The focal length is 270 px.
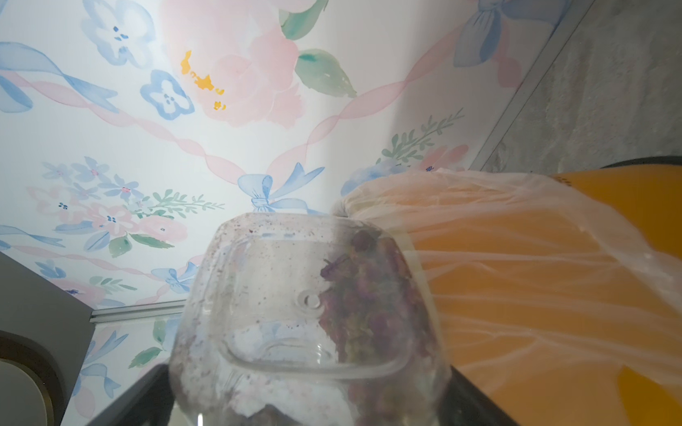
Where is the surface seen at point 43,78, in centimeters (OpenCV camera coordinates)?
(-36.6, -15.5, 29.7)

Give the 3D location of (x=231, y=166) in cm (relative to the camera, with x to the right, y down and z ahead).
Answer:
(-18.2, -7.1, 43.2)

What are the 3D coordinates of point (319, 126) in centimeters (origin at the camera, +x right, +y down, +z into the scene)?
(-3.5, -11.6, 40.3)

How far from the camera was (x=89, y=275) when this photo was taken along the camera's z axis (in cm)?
62.4

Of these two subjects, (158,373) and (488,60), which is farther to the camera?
(488,60)

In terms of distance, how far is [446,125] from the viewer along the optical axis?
440mm

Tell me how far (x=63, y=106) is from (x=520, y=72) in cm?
60.0

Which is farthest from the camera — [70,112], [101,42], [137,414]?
[70,112]

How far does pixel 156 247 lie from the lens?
0.572 meters

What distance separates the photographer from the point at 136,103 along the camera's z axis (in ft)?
1.101

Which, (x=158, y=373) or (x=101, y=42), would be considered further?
(x=101, y=42)

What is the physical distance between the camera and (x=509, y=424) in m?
0.071

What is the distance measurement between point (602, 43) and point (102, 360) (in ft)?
3.813

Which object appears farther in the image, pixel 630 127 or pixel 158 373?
pixel 630 127

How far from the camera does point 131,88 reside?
1.055 feet

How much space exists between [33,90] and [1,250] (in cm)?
47.3

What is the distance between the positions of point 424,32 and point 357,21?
0.081m

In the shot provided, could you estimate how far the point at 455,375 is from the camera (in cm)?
8.9

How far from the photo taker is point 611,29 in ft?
0.977

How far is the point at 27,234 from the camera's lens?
0.487m

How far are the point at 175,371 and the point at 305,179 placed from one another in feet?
1.368

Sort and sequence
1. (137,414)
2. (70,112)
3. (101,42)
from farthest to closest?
(70,112) → (101,42) → (137,414)
